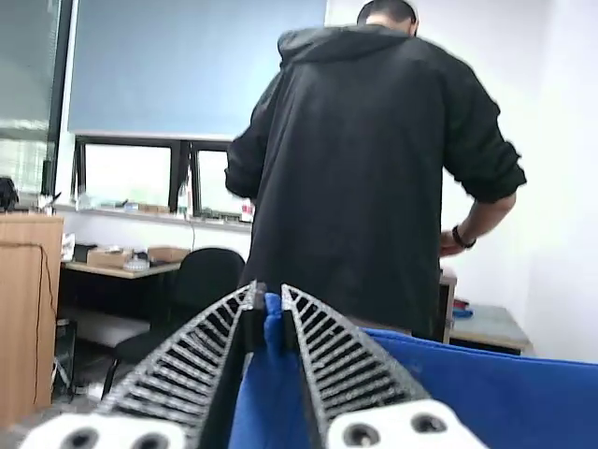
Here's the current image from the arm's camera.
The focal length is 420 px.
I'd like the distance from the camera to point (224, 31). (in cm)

Somewhere near 217.6 centimeters.

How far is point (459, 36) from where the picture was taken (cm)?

Around 176.3 centimeters.

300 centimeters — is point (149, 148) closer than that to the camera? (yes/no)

Yes

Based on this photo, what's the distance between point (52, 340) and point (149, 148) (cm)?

Close to 111.6 centimeters.

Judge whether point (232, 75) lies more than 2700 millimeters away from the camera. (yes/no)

No

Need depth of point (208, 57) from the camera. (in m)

Somewhere near 2.202 meters.

